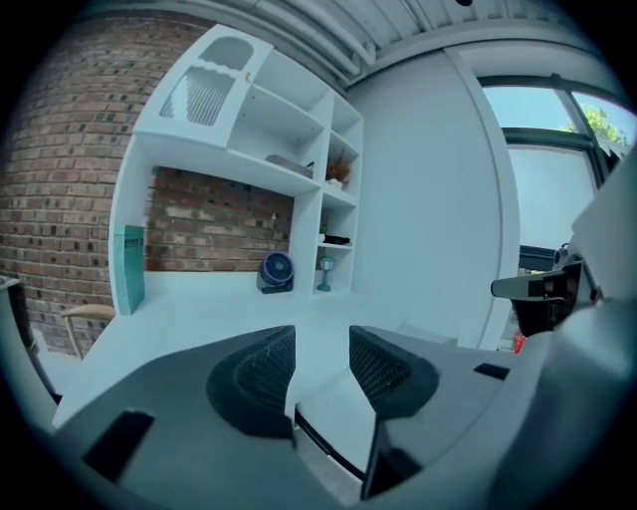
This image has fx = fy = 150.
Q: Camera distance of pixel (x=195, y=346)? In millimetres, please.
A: 241 millimeters
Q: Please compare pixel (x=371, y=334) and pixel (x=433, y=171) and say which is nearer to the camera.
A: pixel (x=371, y=334)
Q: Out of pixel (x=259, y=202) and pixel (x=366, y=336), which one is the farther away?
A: pixel (x=259, y=202)
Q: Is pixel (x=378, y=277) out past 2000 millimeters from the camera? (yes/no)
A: no
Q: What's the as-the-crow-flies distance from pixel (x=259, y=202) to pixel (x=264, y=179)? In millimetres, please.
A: 192 millimeters
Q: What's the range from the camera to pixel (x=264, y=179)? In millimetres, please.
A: 591 millimeters
